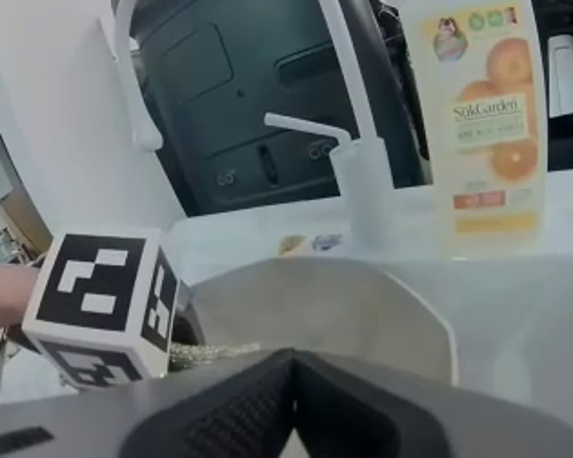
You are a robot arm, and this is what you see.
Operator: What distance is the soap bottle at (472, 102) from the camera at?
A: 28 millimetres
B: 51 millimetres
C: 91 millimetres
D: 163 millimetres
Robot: D
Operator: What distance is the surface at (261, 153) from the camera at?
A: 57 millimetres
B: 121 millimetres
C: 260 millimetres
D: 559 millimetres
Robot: D
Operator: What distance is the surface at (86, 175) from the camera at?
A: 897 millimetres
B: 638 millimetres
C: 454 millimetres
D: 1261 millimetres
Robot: C
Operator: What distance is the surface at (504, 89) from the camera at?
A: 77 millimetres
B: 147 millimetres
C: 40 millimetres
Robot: B
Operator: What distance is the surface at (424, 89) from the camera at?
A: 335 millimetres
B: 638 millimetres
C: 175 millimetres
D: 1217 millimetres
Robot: C
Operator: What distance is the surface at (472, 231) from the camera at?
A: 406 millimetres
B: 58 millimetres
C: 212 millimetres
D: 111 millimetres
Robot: C
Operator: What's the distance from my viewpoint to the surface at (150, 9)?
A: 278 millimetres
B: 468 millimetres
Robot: B
